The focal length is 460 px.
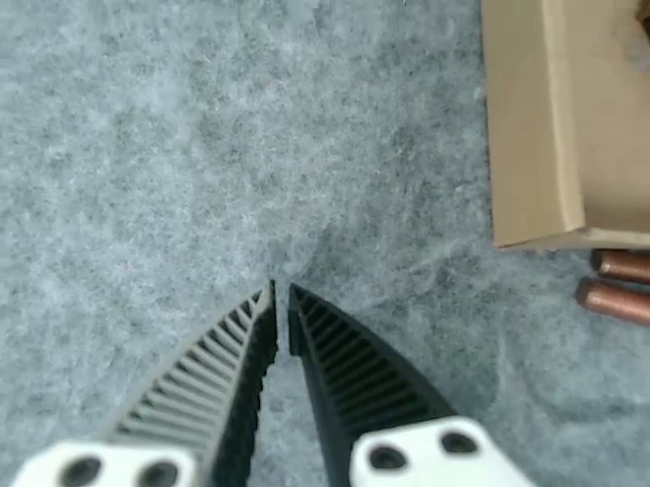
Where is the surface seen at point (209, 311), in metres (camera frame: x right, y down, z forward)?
(-0.037, 0.022, 0.149)

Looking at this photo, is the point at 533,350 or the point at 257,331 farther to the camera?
the point at 533,350

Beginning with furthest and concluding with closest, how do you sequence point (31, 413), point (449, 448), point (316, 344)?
point (31, 413) > point (316, 344) > point (449, 448)

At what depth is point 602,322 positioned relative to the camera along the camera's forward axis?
15.6cm

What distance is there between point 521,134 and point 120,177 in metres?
0.126

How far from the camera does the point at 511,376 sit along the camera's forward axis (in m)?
0.152

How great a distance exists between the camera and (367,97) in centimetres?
16.0

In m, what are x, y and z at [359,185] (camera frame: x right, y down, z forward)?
(0.012, -0.020, 0.156)

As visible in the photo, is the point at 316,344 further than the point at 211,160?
No

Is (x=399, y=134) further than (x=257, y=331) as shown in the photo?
Yes

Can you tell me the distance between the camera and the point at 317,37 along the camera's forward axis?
16.1 centimetres

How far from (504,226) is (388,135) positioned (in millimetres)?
49

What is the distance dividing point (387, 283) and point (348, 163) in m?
0.043

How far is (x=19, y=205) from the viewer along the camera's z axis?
0.149 m

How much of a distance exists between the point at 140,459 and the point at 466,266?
0.117 meters

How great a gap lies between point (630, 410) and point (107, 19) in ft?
0.726

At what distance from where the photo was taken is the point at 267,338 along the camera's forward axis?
0.379 feet

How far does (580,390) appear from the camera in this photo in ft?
0.504

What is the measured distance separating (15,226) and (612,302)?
196mm

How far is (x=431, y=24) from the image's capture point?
0.164 meters

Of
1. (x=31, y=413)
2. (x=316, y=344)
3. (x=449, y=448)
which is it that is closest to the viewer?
(x=449, y=448)

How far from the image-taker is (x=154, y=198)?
0.497 feet

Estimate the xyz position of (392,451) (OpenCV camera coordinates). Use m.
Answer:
(0.011, 0.033, 0.073)
